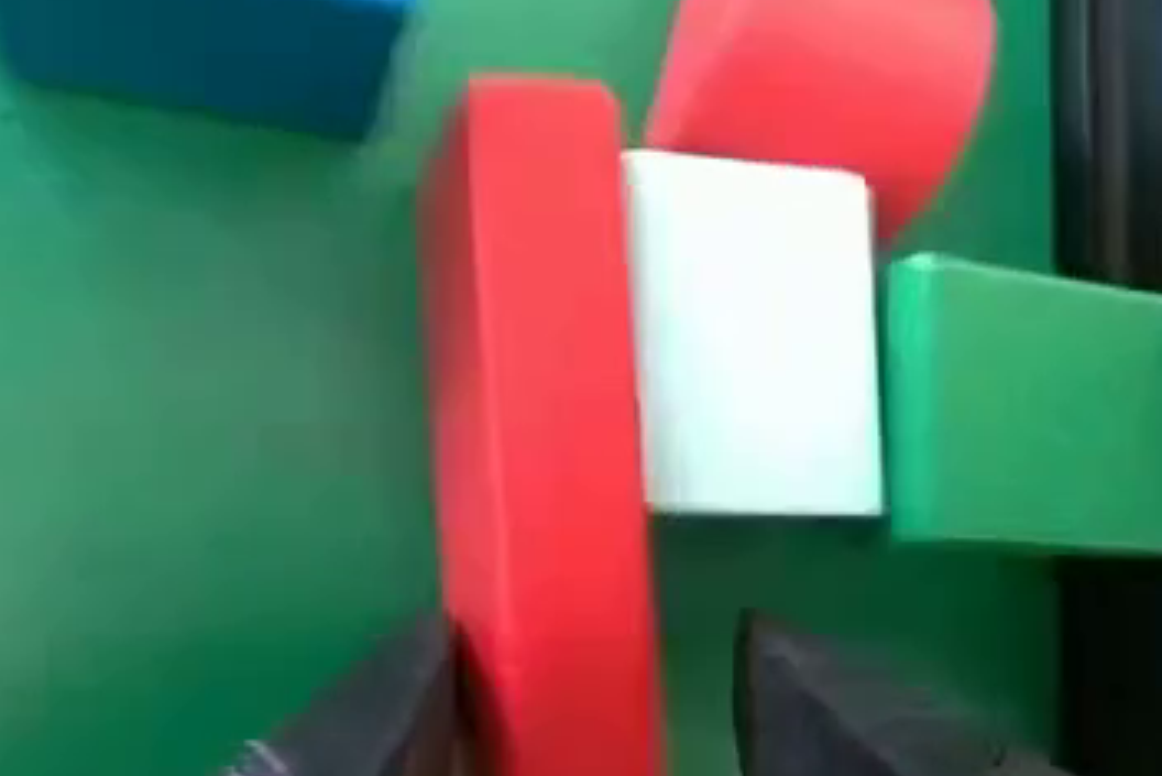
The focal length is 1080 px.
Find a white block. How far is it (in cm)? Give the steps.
Location: (754, 341)
Endpoints: (745, 163), (767, 516)
Apparent size = √((767 - 745)² + (516 - 163)²) = 354 px
Physical size ≈ 3.7 cm
Distance = focal length × physical size / apparent size = 1080 × 3.7 / 354 = 11.3 cm
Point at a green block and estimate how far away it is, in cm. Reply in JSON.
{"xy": [1048, 404], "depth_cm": 11.8}
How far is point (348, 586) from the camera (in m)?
0.119
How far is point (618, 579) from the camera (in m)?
0.099
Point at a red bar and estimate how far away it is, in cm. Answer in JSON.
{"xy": [552, 457], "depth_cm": 9.9}
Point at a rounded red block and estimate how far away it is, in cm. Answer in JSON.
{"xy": [826, 31], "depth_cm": 11.4}
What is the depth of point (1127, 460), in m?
0.120
